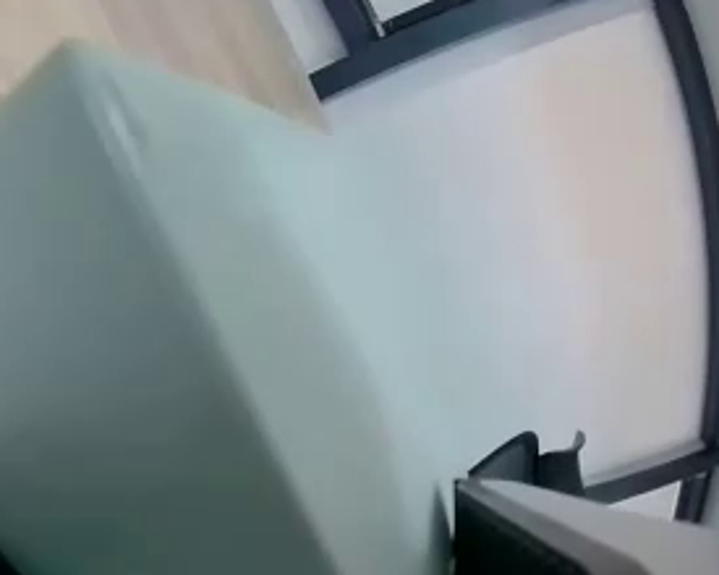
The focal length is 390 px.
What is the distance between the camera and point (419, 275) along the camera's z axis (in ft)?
3.771

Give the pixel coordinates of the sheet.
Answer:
[197, 395]

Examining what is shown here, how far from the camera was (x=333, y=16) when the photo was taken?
886mm

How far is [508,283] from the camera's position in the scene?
114.5 centimetres

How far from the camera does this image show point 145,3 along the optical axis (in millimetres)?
156

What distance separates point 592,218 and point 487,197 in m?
0.306

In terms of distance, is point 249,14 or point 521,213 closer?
point 249,14

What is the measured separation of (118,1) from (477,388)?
1.308 meters

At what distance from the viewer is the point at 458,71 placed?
3.167 feet

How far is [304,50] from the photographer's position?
3.046ft

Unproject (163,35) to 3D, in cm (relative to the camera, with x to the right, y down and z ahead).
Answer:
(-9.4, -13.3, 16.7)

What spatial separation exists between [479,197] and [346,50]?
0.506 m

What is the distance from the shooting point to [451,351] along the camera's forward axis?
122.4cm

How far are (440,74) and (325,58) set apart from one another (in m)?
0.292

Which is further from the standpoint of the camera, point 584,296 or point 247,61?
point 584,296

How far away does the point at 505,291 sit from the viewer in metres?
1.153

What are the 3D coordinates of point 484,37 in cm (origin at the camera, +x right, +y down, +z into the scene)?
(34.1, -62.2, 93.3)

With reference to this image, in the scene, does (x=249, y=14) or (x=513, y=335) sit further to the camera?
(x=513, y=335)
